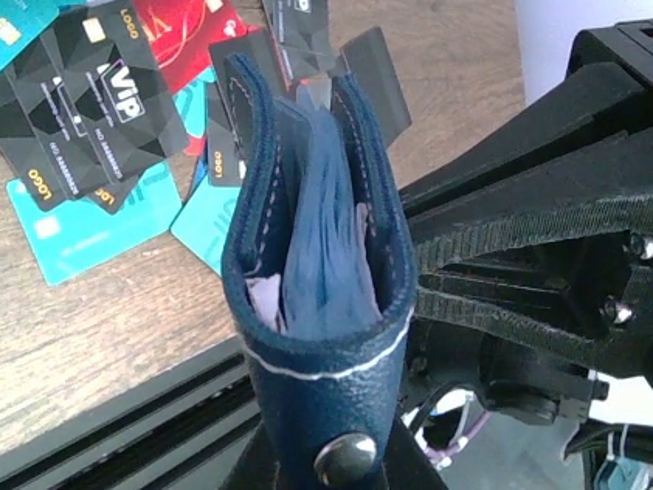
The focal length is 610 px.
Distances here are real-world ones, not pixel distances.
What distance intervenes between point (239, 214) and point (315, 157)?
18mm

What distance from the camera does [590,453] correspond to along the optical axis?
819mm

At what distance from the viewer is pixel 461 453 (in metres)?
0.576

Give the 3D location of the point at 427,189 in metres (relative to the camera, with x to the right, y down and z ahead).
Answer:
(0.024, -0.013, 0.142)

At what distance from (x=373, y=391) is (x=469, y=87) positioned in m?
0.562

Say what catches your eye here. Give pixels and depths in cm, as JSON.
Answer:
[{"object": "snap", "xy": [348, 456], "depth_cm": 6.4}]

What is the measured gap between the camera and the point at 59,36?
0.290 metres

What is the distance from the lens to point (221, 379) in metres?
0.381

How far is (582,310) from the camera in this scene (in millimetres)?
151

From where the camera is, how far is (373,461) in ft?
0.216

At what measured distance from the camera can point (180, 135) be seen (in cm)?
34.2

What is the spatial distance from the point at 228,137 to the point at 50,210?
0.378 feet

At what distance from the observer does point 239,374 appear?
0.392 m

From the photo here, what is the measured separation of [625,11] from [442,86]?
249 mm

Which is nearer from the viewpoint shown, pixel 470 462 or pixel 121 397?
pixel 121 397

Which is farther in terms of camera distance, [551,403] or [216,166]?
[551,403]

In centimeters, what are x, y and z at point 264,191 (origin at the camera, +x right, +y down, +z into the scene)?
(-0.7, -0.6, 7.3)

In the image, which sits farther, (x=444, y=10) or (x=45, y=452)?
(x=444, y=10)
